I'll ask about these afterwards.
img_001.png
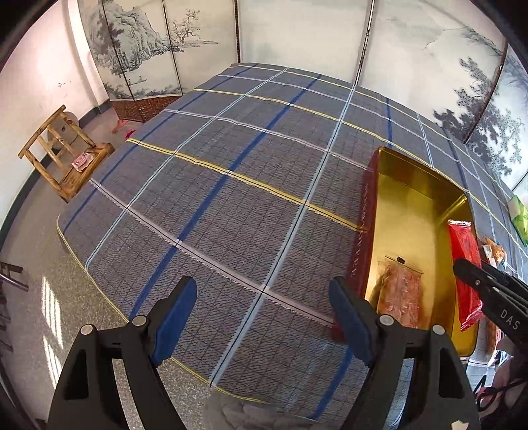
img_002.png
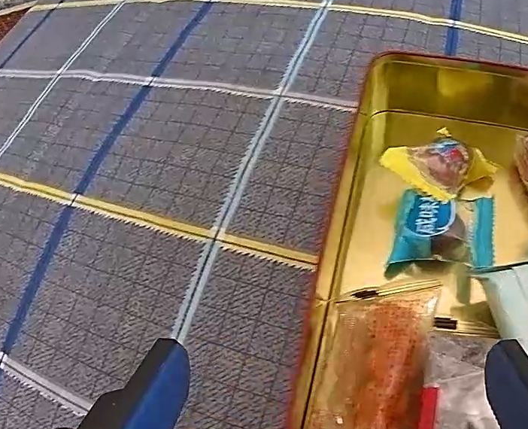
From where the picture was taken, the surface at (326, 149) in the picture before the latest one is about 28.0 cm away.
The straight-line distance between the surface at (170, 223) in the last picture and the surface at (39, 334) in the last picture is 10.0 cm.
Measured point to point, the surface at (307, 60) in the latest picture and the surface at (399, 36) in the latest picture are 7.1 cm apart.
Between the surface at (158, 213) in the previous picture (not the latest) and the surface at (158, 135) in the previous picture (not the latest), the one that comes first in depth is the surface at (158, 213) in the previous picture (not the latest).
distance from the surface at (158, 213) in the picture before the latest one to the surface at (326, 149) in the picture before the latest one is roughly 24.9 cm
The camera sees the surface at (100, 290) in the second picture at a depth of 24.1 cm.
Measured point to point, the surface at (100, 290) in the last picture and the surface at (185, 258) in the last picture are 5.2 cm apart.
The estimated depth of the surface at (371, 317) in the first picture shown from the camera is 7.0 cm.
